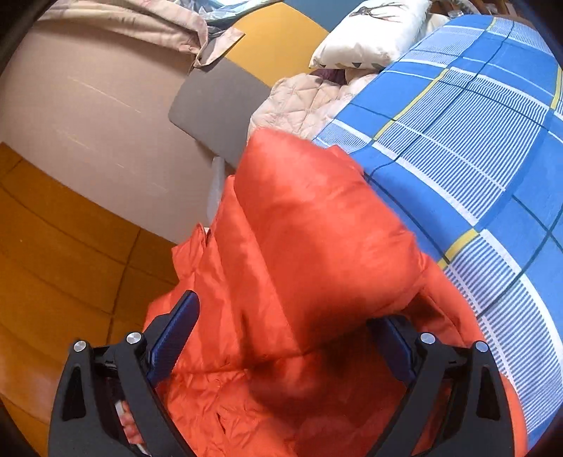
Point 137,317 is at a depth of 99.9 centimeters.
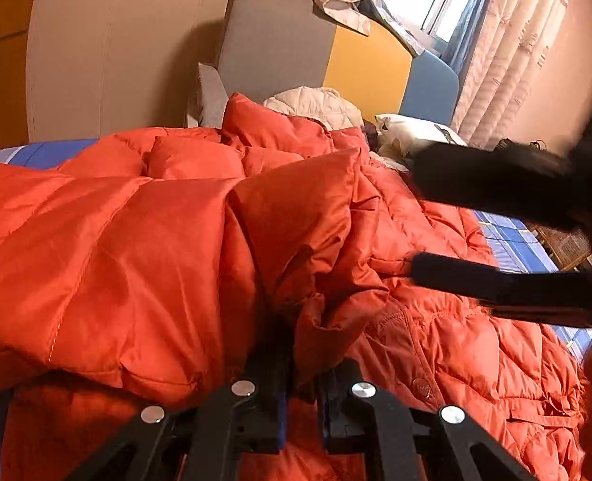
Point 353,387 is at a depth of 7.4 centimeters.
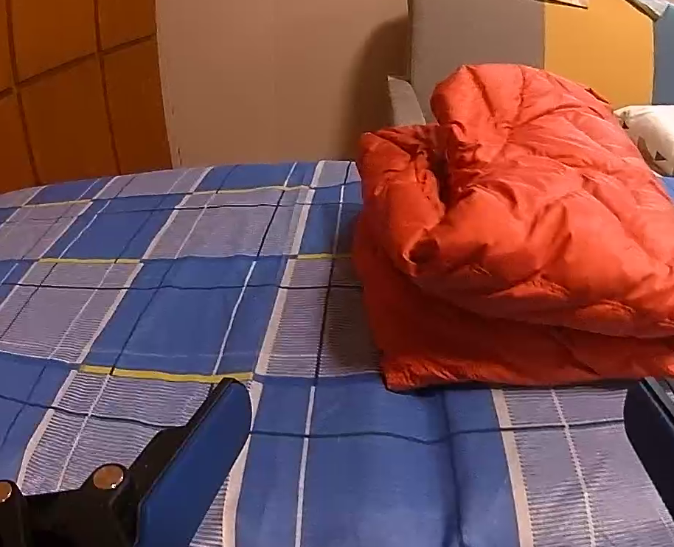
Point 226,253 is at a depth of 46.5 centimeters.
